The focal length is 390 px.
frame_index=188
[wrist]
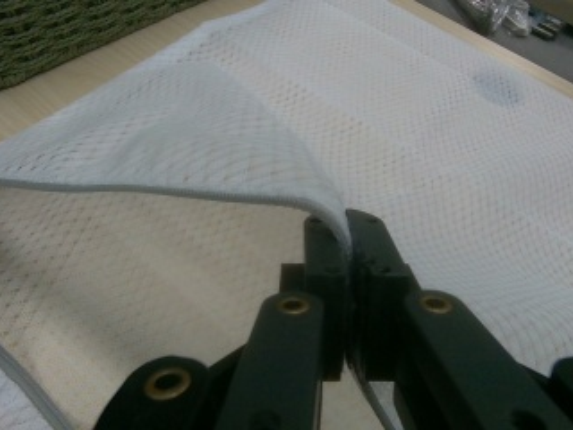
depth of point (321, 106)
~292 mm

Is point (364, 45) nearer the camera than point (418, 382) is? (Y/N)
N

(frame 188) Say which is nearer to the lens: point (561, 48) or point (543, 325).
point (543, 325)

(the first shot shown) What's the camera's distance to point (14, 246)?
~200 mm

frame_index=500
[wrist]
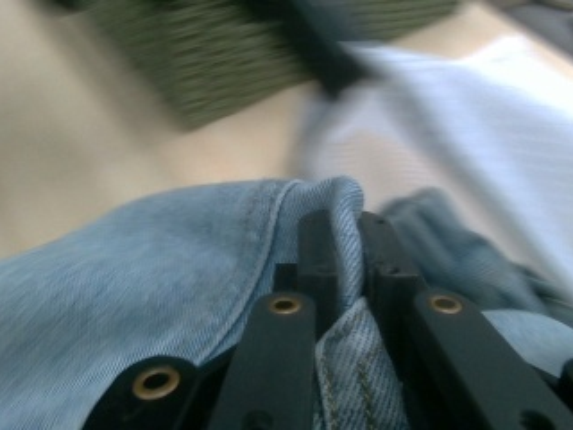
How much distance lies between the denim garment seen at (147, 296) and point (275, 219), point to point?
~55 mm

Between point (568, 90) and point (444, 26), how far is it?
~145 mm

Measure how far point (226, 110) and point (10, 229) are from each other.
~171 mm

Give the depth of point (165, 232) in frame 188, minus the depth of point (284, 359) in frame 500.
162 mm

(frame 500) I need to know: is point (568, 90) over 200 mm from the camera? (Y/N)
Y

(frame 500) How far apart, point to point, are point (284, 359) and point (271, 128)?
~281 mm

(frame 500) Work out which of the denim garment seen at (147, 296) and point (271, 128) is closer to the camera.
the denim garment seen at (147, 296)

